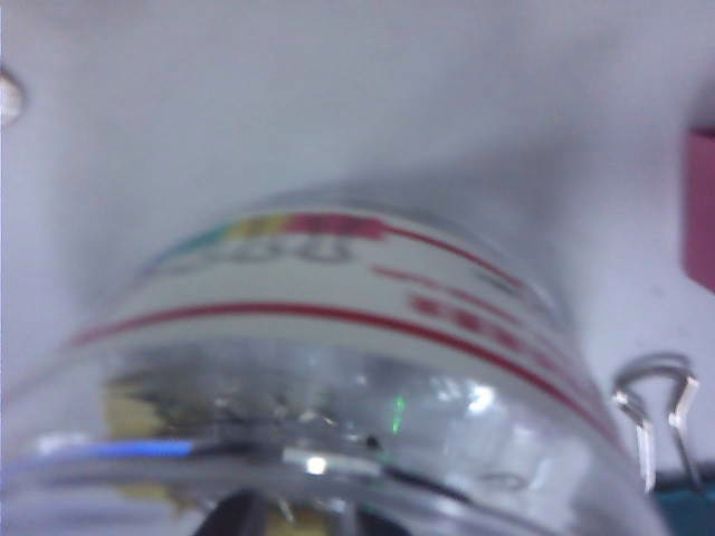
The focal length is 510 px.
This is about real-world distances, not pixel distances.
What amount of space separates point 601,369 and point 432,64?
2.61 inches

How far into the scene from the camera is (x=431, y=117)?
8.2cm

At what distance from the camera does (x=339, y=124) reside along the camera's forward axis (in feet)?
0.27

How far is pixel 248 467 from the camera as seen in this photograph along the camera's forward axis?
9.1cm

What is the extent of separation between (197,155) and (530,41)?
5.6 centimetres

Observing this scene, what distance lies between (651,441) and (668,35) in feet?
0.26

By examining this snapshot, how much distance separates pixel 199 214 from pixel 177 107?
1.9 cm

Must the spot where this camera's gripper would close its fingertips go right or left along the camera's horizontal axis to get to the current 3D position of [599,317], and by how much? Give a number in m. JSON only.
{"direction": "right", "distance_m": 0.053}

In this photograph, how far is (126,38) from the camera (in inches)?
3.15

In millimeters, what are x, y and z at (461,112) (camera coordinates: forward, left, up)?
(81, -16, 24)

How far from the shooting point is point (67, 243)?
0.319 ft

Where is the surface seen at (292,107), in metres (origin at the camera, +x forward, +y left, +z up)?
(0.083, 0.012, 0.026)

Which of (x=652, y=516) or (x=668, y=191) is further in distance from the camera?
(x=652, y=516)

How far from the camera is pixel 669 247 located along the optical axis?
0.289ft

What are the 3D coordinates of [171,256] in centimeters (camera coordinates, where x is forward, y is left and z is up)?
(9.0, 3.4, 0.2)

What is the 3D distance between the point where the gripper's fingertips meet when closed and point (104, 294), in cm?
5.4

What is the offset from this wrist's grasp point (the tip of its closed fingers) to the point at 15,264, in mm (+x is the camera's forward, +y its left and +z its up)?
(5, 60, 38)

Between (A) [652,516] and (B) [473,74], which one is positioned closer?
(B) [473,74]

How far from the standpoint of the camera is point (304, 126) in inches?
3.30

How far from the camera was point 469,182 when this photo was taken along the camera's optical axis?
0.09 meters

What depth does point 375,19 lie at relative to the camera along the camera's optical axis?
0.08m

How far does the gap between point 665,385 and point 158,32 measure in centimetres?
11.1

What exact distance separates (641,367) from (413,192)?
2.25 inches
